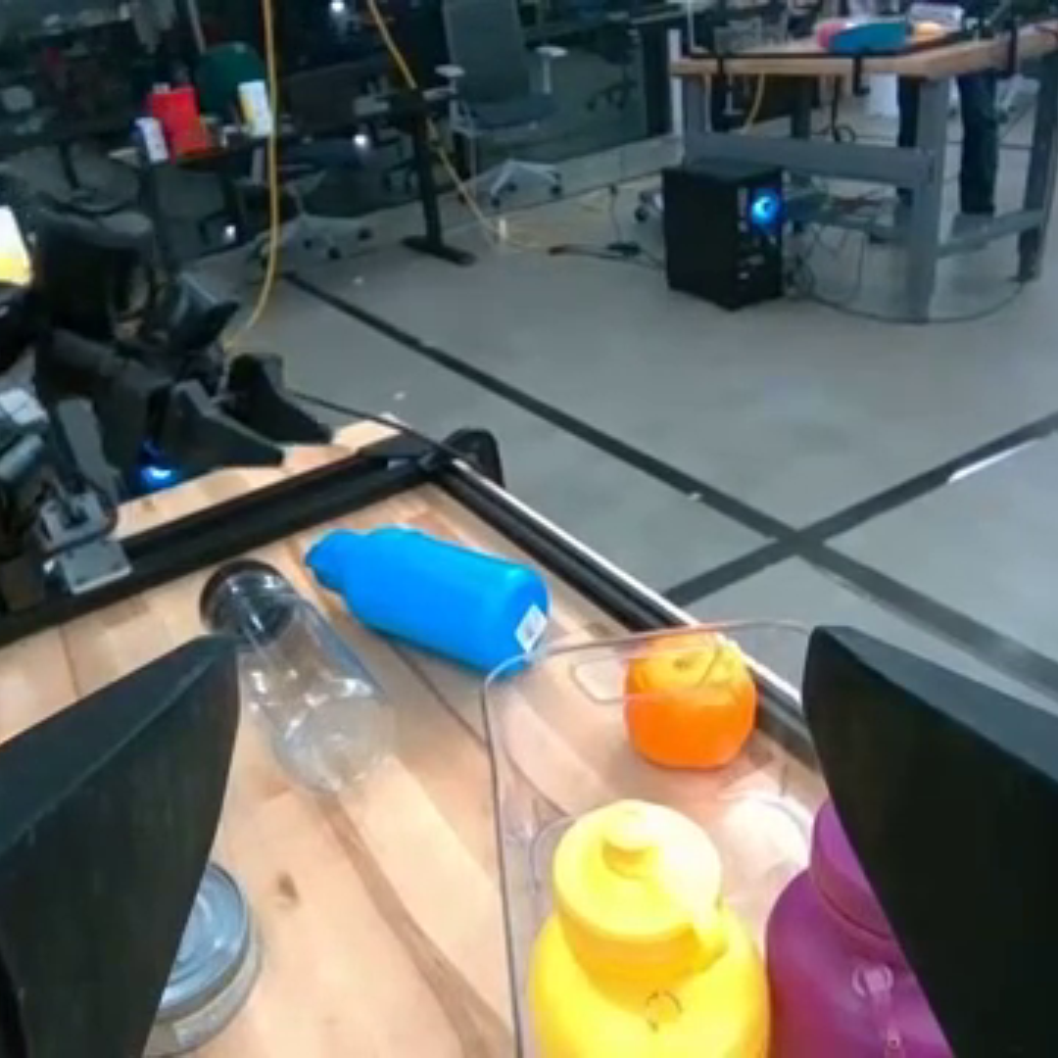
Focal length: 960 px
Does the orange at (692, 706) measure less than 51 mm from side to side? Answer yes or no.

no

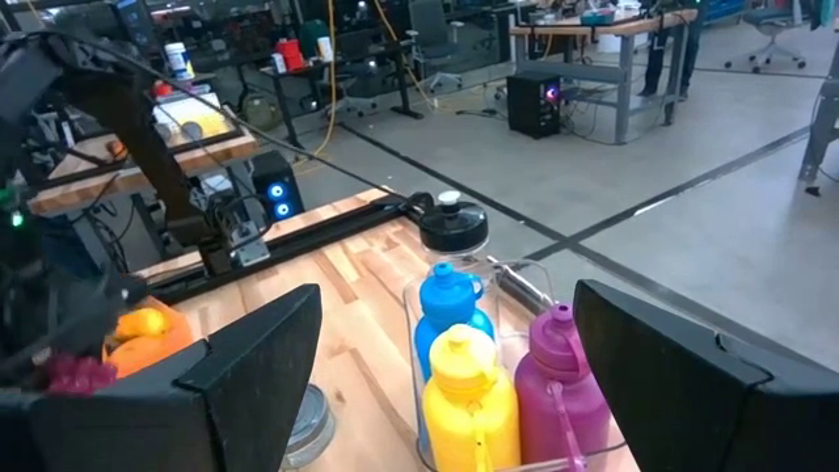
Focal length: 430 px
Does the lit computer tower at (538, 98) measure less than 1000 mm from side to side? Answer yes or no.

yes

